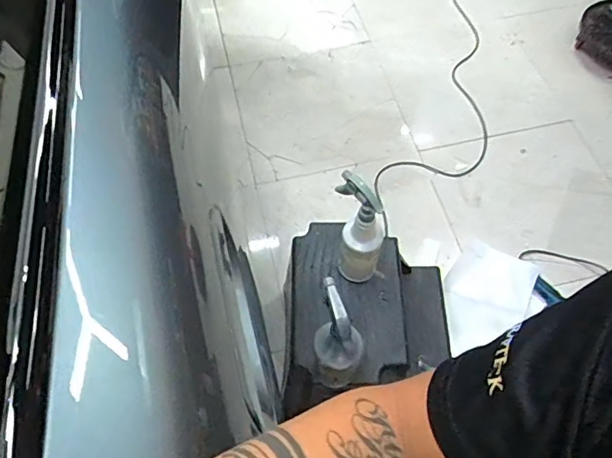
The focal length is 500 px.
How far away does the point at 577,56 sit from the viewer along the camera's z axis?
2.111 meters

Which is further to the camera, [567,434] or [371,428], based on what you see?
[371,428]

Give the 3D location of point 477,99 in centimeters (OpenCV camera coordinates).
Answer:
(73.8, -55.6, 216.6)

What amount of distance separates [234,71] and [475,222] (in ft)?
4.135

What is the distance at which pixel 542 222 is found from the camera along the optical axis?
1.788 meters

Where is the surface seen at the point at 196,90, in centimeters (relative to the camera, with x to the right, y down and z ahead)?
(-40.3, -51.2, 186.2)

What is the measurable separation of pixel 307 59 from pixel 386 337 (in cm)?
155.0

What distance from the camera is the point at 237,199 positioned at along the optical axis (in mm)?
1786

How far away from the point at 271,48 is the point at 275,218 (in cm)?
94.6

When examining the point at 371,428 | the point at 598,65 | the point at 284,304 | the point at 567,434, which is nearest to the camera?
the point at 567,434

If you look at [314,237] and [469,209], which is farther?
[469,209]

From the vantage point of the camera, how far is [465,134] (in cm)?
203.2

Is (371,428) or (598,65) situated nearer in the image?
(371,428)

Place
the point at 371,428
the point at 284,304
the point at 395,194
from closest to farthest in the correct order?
the point at 371,428, the point at 284,304, the point at 395,194

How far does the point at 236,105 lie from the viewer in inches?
80.72

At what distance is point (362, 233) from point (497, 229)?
36.60 inches

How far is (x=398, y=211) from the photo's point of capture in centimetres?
178.2

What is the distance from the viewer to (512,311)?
1606 mm

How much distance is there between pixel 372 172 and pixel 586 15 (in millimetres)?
1233

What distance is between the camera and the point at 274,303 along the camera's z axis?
1.631 metres

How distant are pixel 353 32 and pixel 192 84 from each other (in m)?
1.074

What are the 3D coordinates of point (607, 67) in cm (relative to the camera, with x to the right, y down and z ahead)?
(123.9, -66.3, 207.2)

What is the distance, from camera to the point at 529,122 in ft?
6.853
